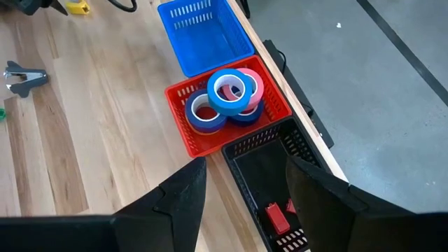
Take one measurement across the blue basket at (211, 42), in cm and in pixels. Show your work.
Real size: about 11.5 cm
Edge pixels: (171, 43), (236, 18)
Size in the image = sqrt((236 - 171)^2 + (43 - 18)^2) = 70 px
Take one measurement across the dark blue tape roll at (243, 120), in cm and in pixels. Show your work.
Real size: about 5.0 cm
Edge pixels: (234, 123), (263, 108)
Size in the image = sqrt((263 - 234)^2 + (123 - 108)^2) = 33 px
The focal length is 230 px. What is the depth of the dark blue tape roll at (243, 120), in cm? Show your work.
Distance = focal length * real size / size in the image = 230 * 5.0 / 33 = 34.8 cm
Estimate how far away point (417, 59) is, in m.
1.467
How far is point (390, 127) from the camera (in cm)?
129.6
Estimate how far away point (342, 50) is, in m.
1.471
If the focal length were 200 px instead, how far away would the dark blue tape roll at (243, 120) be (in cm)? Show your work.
Distance = focal length * real size / size in the image = 200 * 5.0 / 33 = 30.3 cm
